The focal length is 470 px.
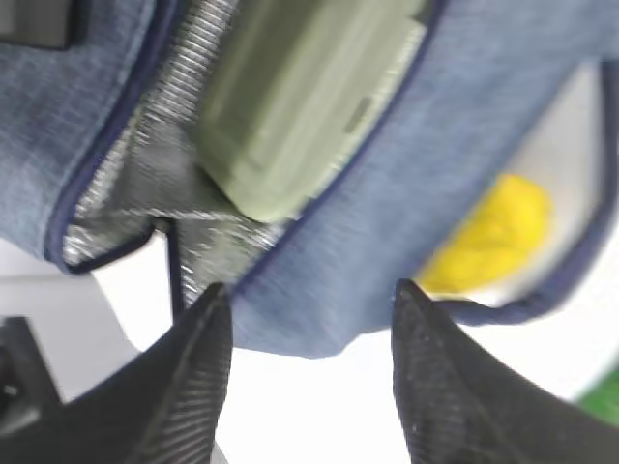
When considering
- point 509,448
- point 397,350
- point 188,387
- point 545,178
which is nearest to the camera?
point 509,448

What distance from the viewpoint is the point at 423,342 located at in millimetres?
91

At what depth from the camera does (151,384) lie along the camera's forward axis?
0.246ft

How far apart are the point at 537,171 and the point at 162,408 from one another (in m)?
0.19

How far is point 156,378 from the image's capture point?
0.251 feet

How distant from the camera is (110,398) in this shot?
7.1 cm

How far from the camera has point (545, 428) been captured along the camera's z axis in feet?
0.20

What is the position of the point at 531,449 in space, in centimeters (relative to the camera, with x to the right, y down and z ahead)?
(2.6, 2.8, 5.7)

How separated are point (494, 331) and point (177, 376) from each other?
7.00 inches

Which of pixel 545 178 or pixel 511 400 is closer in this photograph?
pixel 511 400

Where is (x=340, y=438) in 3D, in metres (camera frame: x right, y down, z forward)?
(0.017, 0.131, 0.280)

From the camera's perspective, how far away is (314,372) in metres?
0.30

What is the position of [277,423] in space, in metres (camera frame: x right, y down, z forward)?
(-0.023, 0.142, 0.325)

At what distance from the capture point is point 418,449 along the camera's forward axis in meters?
0.10

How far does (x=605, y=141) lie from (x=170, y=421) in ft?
0.63

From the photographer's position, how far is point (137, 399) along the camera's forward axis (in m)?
0.07

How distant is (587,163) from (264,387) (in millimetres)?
251

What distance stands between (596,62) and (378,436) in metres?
0.21

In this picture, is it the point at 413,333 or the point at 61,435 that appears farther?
the point at 413,333

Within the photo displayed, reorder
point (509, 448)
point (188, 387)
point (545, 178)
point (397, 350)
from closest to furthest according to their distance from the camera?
1. point (509, 448)
2. point (188, 387)
3. point (397, 350)
4. point (545, 178)

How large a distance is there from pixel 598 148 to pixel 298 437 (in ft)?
0.79

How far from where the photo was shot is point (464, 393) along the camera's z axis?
72mm
